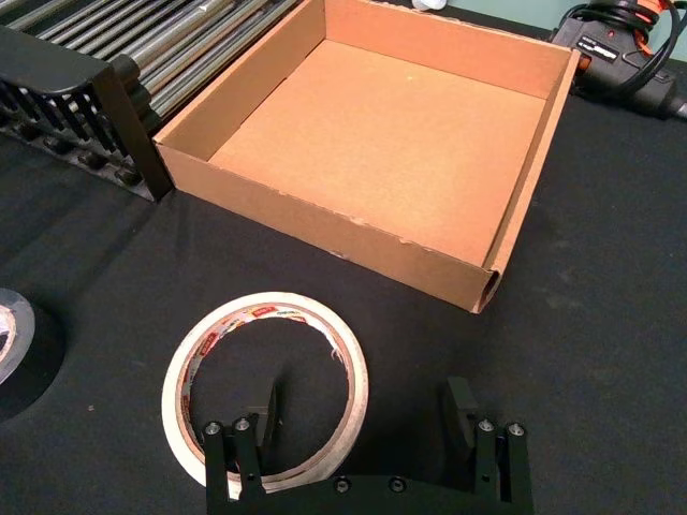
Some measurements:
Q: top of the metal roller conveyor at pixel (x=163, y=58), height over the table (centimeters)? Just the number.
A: 6.9
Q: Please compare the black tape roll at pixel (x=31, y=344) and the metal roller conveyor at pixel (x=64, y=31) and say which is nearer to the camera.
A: black tape roll
